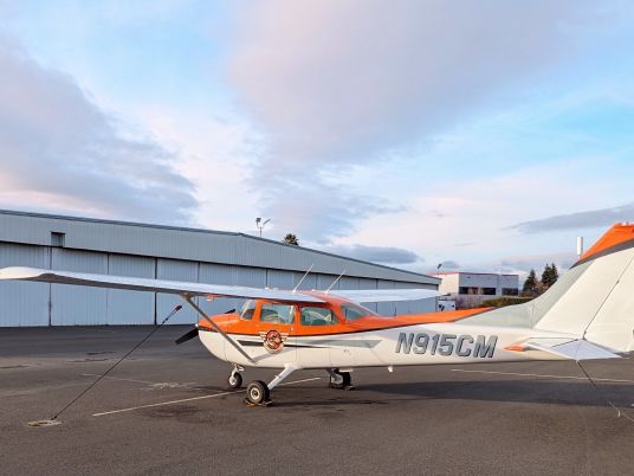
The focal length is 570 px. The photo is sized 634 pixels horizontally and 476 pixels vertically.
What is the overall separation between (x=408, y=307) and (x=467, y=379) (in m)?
44.0

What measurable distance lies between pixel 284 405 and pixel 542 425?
406cm

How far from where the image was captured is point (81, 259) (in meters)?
31.1

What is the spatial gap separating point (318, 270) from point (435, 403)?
3384 centimetres

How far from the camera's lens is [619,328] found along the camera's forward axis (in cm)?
834

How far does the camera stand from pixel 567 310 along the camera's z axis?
8736mm

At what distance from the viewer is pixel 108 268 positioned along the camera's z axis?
3221 centimetres

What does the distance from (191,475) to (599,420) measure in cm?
664

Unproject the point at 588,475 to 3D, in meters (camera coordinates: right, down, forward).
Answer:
(2.90, 2.54, 6.22)

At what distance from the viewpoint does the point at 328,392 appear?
36.5 ft

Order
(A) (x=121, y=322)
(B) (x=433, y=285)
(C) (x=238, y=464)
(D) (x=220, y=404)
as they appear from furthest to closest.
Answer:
(B) (x=433, y=285)
(A) (x=121, y=322)
(D) (x=220, y=404)
(C) (x=238, y=464)

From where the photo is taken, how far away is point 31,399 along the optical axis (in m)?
9.57

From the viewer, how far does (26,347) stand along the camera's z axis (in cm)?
1856

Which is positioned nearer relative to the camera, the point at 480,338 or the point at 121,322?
the point at 480,338

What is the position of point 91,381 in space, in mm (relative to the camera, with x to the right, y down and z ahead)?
(-4699, 2999, 11672)

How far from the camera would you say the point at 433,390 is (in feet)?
38.8

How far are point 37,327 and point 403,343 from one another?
81.2ft

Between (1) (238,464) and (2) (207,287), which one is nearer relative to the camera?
(1) (238,464)

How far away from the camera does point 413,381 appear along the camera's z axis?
12.9 m

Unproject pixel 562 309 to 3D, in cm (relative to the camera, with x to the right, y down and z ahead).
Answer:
(371, 109, 877)

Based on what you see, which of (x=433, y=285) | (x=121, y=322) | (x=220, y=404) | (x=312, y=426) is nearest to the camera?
(x=312, y=426)

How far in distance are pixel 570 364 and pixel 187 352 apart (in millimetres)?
12102

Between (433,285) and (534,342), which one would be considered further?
(433,285)
